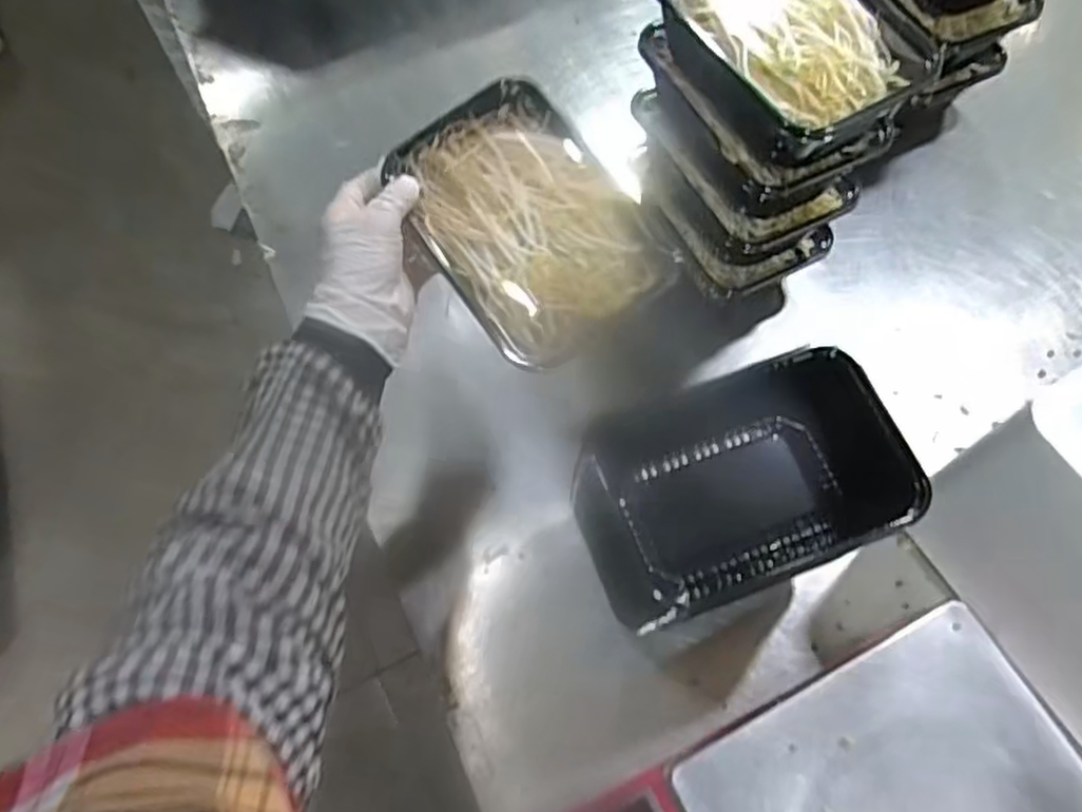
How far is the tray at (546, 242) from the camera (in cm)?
50.0
